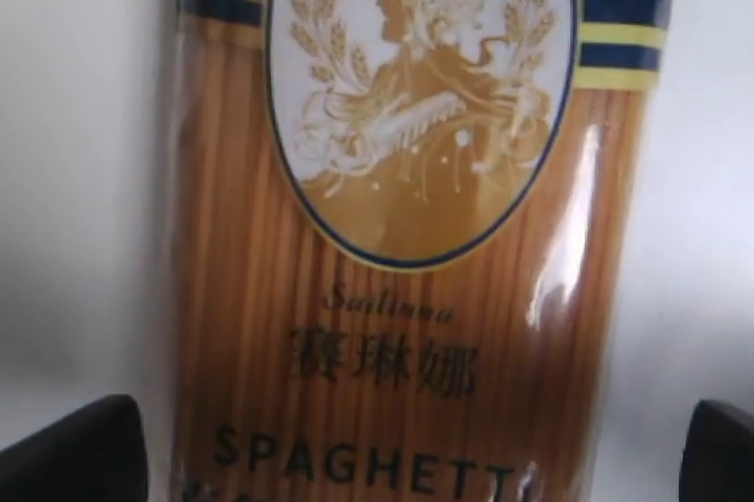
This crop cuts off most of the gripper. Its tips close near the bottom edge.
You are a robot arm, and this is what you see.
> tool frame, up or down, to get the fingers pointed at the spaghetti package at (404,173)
up
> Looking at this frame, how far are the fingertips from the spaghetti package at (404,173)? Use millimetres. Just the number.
55
